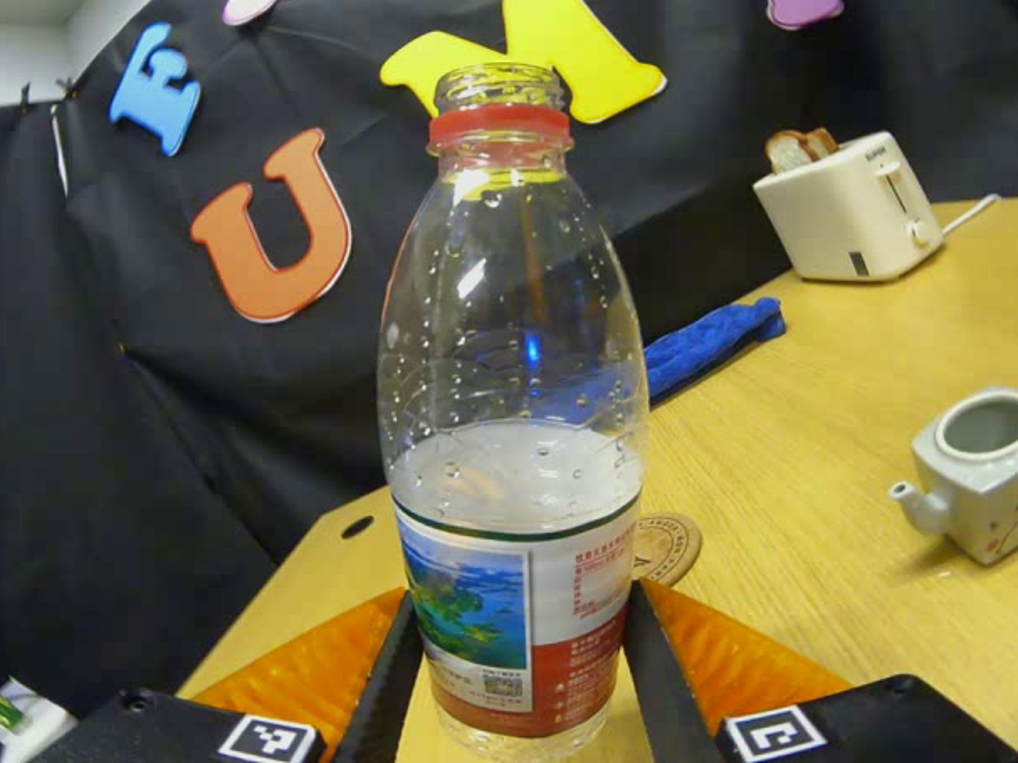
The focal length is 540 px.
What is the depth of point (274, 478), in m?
0.81
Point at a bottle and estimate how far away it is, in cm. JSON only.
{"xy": [509, 426], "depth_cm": 10.5}
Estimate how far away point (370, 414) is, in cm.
76.5
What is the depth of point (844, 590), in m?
0.18
